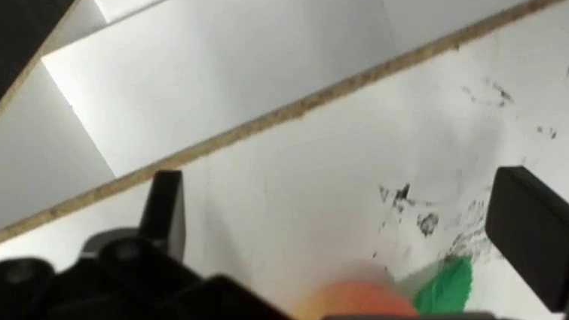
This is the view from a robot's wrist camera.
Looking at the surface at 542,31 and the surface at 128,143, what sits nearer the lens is the surface at 542,31.
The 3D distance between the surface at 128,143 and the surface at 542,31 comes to 386 millimetres.
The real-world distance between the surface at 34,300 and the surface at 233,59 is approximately 423 millimetres.
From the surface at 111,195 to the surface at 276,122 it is 71 millimetres.
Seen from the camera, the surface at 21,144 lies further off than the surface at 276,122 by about 151 millimetres.
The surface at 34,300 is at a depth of 94 millimetres.
